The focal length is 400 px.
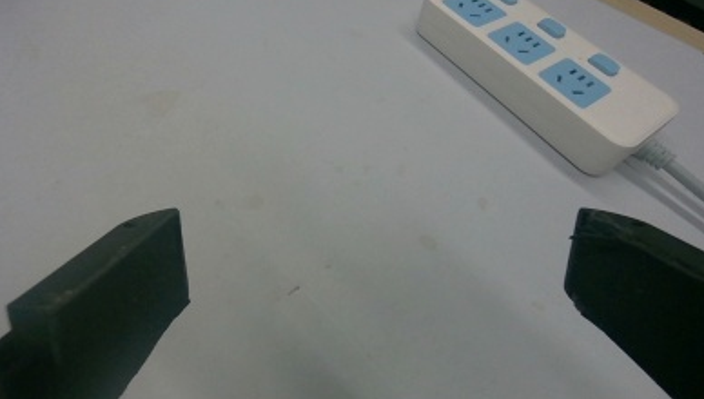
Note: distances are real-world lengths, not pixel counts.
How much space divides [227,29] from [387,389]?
0.800ft

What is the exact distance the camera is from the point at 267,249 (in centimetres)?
18.4

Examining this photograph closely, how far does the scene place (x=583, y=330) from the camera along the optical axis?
0.185 m

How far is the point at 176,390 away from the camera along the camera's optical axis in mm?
146

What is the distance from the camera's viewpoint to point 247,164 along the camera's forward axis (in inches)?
8.21

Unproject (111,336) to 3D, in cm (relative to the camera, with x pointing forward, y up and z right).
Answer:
(6.6, -2.4, -4.1)

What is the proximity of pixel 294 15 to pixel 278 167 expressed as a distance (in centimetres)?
14.2

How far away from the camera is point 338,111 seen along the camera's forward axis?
0.240 metres

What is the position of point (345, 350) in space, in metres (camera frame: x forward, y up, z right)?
(0.164, -0.063, -0.003)

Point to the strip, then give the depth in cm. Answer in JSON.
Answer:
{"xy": [545, 69], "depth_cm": 24.3}

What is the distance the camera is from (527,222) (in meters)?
0.214

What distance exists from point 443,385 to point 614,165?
16.5 centimetres

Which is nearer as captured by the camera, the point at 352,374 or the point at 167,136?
the point at 352,374

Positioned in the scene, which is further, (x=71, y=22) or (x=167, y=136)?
(x=71, y=22)

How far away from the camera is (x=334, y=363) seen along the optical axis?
0.161m

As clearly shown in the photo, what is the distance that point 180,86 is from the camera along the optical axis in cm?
23.3

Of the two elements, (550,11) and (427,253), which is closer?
(427,253)

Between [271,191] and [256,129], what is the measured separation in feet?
0.141
